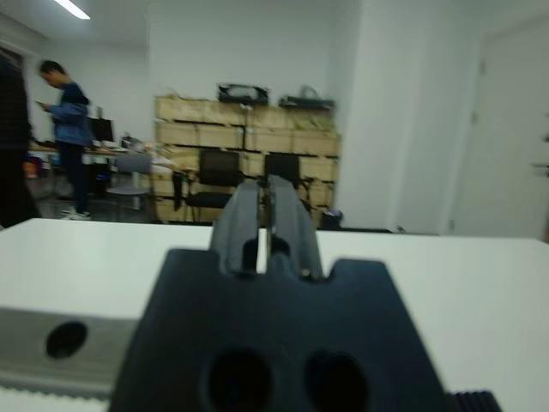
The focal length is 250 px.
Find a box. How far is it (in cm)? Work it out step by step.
Location: (170, 133)
Edges: (156, 132), (197, 135)
Size in pixels = √((197 - 156)² + (135 - 132)²) = 41 px
Physical size ≈ 45.9 cm
Depth = focal length · physical size / size in pixels = 250 · 45.9 / 41 = 279.9 cm
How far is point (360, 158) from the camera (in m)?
2.459
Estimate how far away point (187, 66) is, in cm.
279.3
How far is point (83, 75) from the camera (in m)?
3.494
